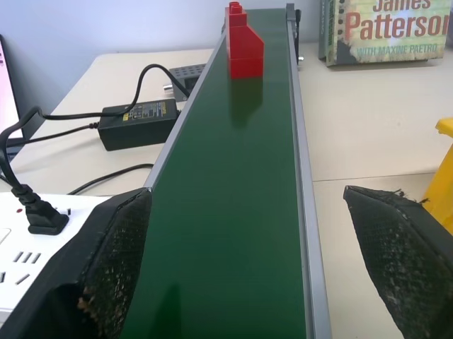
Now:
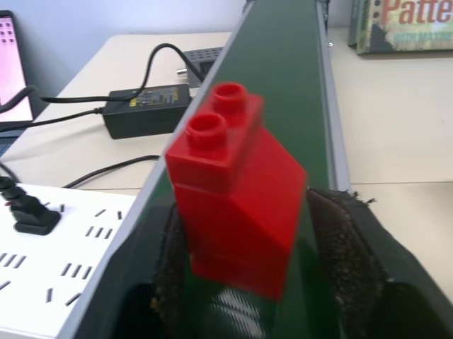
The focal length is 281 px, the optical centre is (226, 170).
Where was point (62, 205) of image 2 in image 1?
[69, 209]
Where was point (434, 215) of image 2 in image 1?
hidden
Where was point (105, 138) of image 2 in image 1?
[100, 150]
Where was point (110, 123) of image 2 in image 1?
[105, 137]
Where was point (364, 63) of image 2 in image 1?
[332, 74]
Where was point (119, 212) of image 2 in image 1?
hidden
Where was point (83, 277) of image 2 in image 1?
hidden
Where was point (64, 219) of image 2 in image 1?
[71, 221]
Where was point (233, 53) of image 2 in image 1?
[214, 71]
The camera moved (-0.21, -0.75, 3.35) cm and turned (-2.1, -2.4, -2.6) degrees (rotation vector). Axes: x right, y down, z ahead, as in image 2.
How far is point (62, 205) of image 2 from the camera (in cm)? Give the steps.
Match in image 1: (69, 209)
Lens distortion: small
With the camera's turn undone = (69, 209) rotated by (2.1, 2.4, 2.6) degrees = (83, 191)
Parallax in x = 83 - 62 = 21 px
Pixels from centre = 83 - 226 = -143 px
Depth = (focal length * move right - pixels from centre * move ahead) / parallax = (281 * (-0.21) - (-143) * 3.35) / 21 = (-59.01 - (-479.05)) / 21 = 420.04 / 21 = 20.0 cm
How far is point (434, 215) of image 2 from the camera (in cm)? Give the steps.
Match in image 1: hidden, so can't triangulate
Depth ~ 20.7 cm
